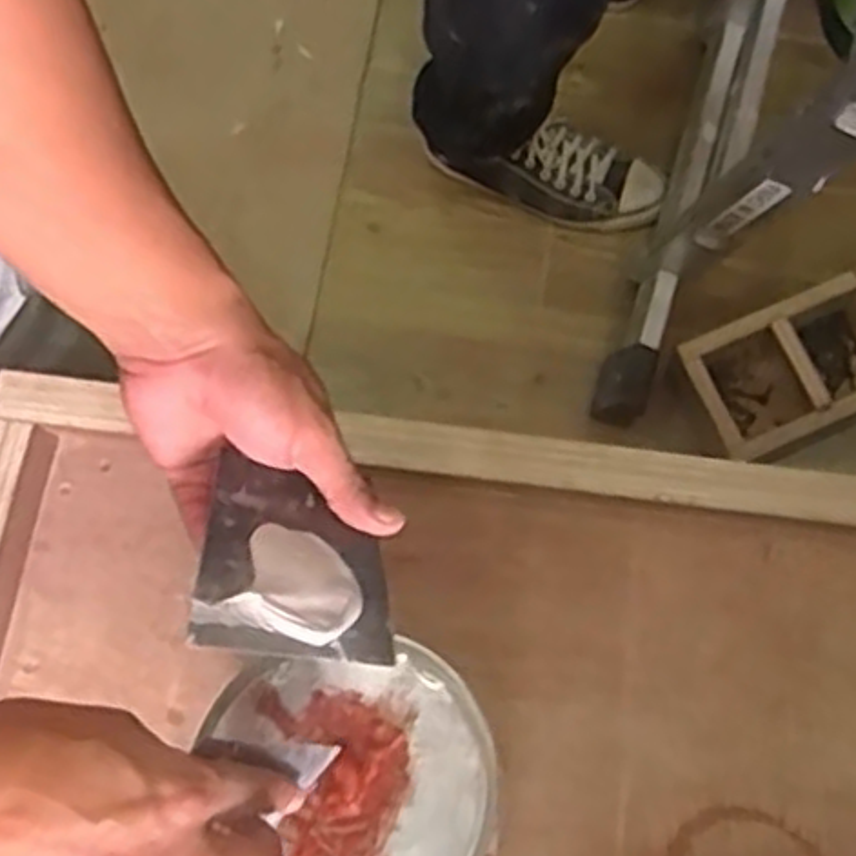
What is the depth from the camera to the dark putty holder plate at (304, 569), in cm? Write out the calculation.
Edges: (236, 450), (238, 652)
Real size across the line of sight: about 9.3 cm
Size in the image = sqrt((238 - 236)^2 + (652 - 450)^2) = 202 px
Focal length: about 1060 px
Depth = focal length * real size / size in the image = 1060 * 9.3 / 202 = 48.8 cm
